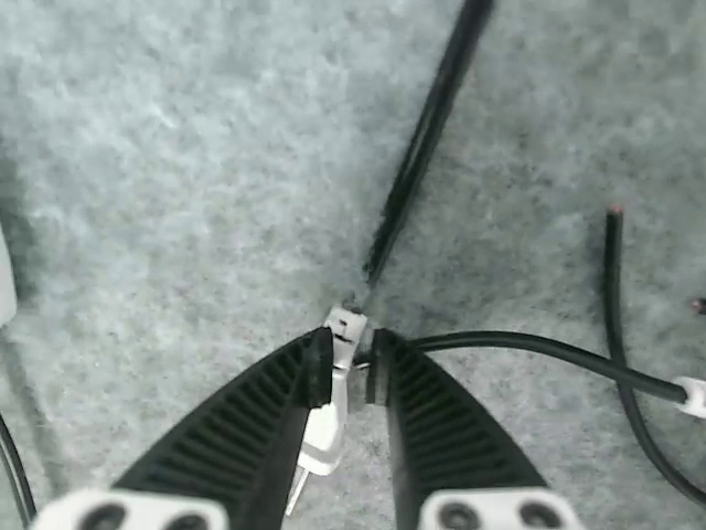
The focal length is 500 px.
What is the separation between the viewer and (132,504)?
0.235 feet

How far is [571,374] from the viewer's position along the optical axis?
0.133 m

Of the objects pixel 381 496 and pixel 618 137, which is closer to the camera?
pixel 618 137

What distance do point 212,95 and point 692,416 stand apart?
15.0cm

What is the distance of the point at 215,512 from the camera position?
0.071 metres

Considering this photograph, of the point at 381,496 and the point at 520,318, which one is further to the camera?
the point at 381,496

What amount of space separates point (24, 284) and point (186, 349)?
0.143 feet

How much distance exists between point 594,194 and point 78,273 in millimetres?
125

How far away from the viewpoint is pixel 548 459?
0.477 feet

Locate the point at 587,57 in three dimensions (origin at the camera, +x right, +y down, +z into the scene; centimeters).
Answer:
(4.9, -4.1, 10.3)

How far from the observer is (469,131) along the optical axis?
10.9cm

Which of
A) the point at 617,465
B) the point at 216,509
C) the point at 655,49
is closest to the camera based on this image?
the point at 216,509

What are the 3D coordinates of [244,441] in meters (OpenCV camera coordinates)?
(-0.019, 0.032, 0.090)

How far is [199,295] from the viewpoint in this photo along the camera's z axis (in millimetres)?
128

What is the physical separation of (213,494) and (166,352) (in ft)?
0.211

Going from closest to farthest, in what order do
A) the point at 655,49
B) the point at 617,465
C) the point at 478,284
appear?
1. the point at 655,49
2. the point at 478,284
3. the point at 617,465

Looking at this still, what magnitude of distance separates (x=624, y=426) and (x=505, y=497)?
0.085m

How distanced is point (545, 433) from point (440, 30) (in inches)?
4.31

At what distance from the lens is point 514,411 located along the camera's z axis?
0.139m

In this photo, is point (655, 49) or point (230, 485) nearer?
point (230, 485)

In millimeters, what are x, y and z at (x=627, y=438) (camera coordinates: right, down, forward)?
(79, 50, 141)

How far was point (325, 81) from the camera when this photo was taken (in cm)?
10.6

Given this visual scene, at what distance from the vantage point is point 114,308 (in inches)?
5.13
